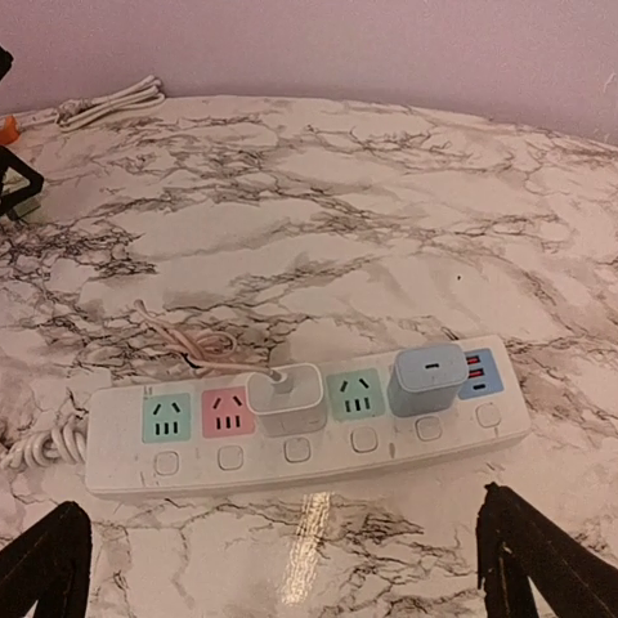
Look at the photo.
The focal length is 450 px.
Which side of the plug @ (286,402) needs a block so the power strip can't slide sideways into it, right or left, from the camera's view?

Left.

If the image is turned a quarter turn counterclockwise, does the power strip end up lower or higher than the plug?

Lower.

